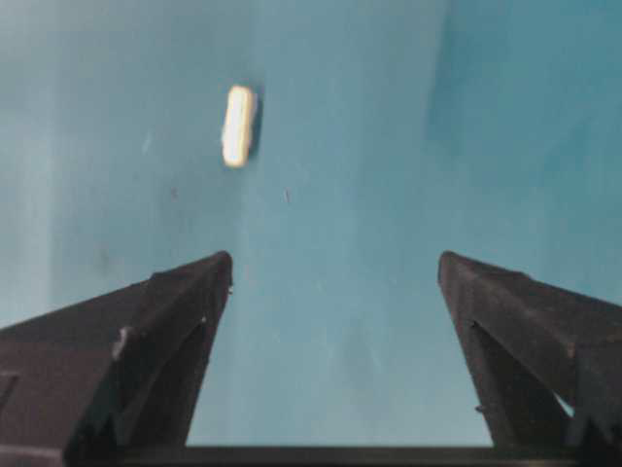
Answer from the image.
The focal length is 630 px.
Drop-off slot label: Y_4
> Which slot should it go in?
Slot Y_4
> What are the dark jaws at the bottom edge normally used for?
They are used for gripping and picking up objects.
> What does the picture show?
A small pale object lies on a blue-green surface, with two dark gripper fingers reaching in from the bottom corners.
> How far is the rod at (238, 125) from me, looking through this camera? Report lengths in cm. Return JSON.
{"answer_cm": 22.1}
> Please compute the straight-line distance between the point at (59, 433) and the rod at (238, 125). Report lengths in cm. Return JSON.
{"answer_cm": 16.3}
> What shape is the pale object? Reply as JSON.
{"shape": "elongated, rod-like"}
> Does the camera see the point at (84, 162) at a greater distance than the point at (59, 433)? Return JSON.
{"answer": true}
> How far does the camera sit from the point at (398, 371)? Report lengths in cm. Return JSON.
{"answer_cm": 23.1}
